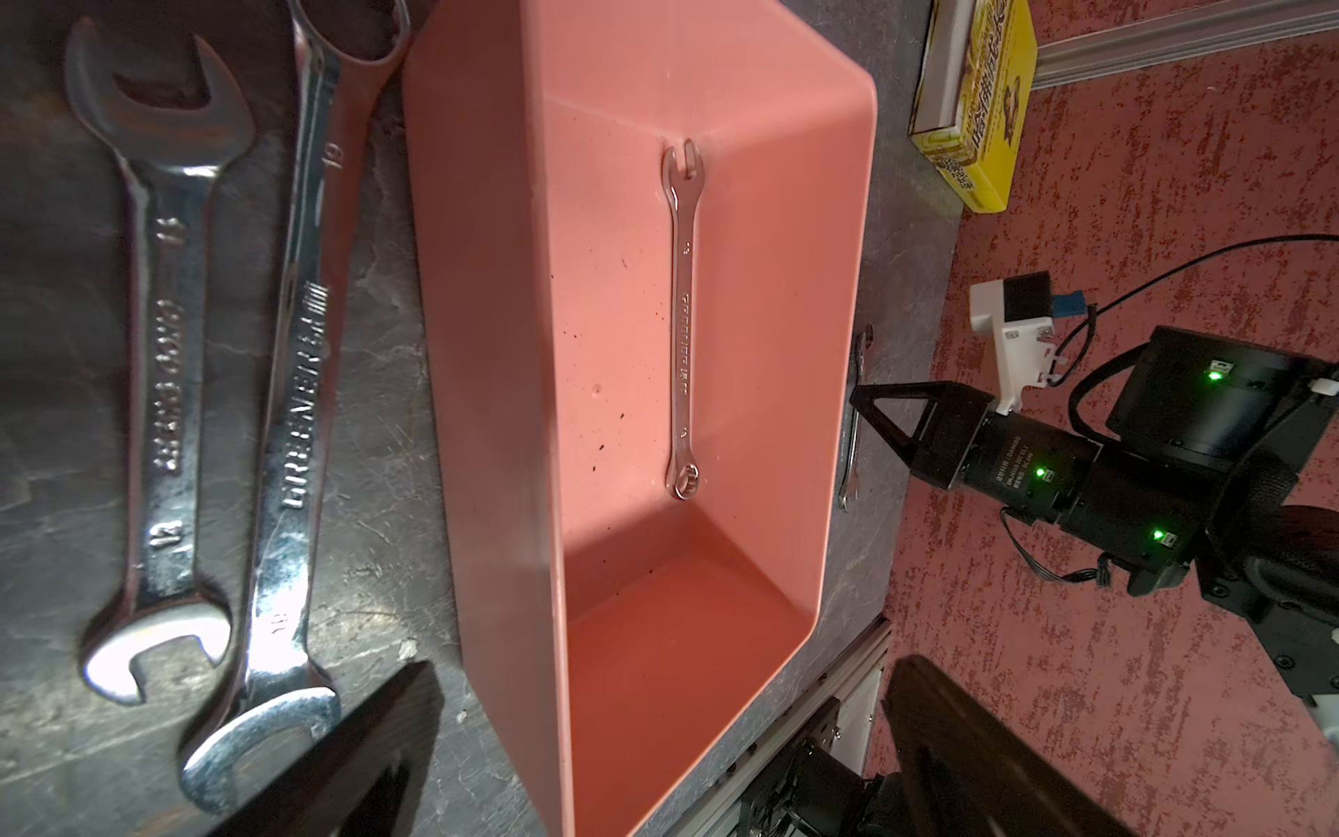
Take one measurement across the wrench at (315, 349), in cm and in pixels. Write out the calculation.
Actual span ≈ 18.8 cm
Endpoints: (260, 741), (357, 59)
Span in pixels = √((357 - 260)² + (741 - 59)²) = 689 px
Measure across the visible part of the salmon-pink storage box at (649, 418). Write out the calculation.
Actual span ≈ 17.1 cm
Endpoints: (436, 418), (840, 418)
Span in pixels = 840 - 436 = 404 px
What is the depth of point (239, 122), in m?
0.114
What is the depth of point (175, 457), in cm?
11.8
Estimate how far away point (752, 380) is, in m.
0.245
